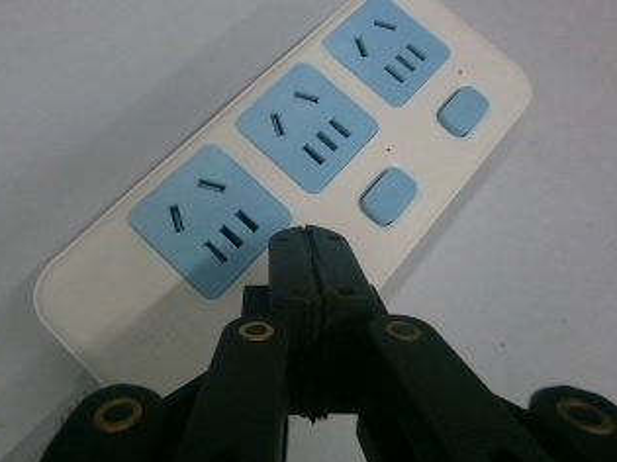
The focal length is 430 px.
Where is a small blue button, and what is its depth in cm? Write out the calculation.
Pixel: (386, 200)
Edge pixels: (375, 184), (403, 208)
Apparent size = √((403 - 375)² + (208 - 184)²) = 37 px
Actual size ≈ 1.1 cm
Distance = focal length · actual size / apparent size = 430 · 1.1 / 37 = 12.8 cm
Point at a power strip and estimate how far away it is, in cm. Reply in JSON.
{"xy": [345, 147], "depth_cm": 13.2}
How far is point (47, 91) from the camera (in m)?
0.158
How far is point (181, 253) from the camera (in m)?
0.119
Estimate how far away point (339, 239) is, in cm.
9.6
